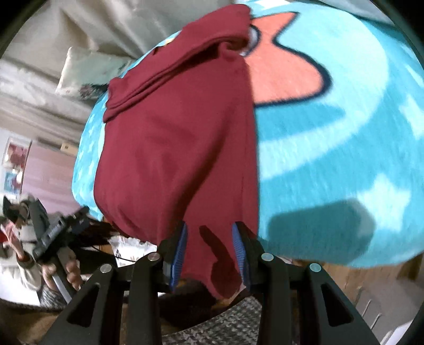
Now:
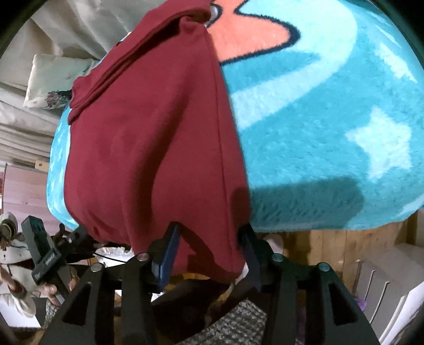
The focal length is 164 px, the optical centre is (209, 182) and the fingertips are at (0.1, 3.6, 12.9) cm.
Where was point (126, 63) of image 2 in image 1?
[164, 77]
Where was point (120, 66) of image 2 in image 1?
[159, 79]
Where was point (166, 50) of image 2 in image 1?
[205, 75]
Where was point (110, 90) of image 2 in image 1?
[148, 100]
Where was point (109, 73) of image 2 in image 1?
[148, 84]
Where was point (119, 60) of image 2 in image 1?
[158, 73]
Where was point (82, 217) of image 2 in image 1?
[110, 212]
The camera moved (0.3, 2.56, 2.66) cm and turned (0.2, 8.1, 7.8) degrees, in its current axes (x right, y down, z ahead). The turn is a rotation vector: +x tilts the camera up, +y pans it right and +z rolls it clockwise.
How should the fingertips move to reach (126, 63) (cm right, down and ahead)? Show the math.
Match in image 1: (164, 77)
Lens distortion: too large to triangulate
Depth ≈ 16.7 cm
Right of the camera ≈ -12.2 cm
Down from the camera ≈ -17.4 cm
From the fingertips = (right, down, depth) − fingertips = (-12.2, -17.4, 16.7) − (0.1, 3.6, 12.9) = (-12.3, -21.0, 3.8) cm
If I closed now, would that point be between the fingertips? no
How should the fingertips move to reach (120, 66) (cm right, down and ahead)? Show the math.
Match in image 1: (159, 79)
Lens distortion: too large to triangulate
Depth ≈ 17.0 cm
Right of the camera ≈ -13.2 cm
Down from the camera ≈ -17.2 cm
From the fingertips = (right, down, depth) − fingertips = (-13.2, -17.2, 17.0) − (0.1, 3.6, 12.9) = (-13.3, -20.8, 4.1) cm
If I closed now, would that point be between the fingertips? no
